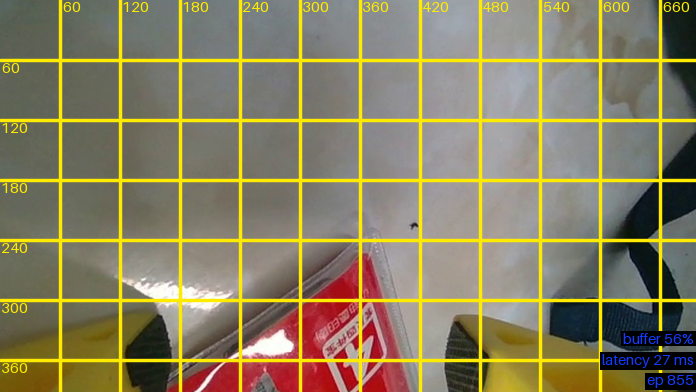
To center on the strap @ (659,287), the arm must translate right.
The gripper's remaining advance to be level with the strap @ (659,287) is 7 cm.
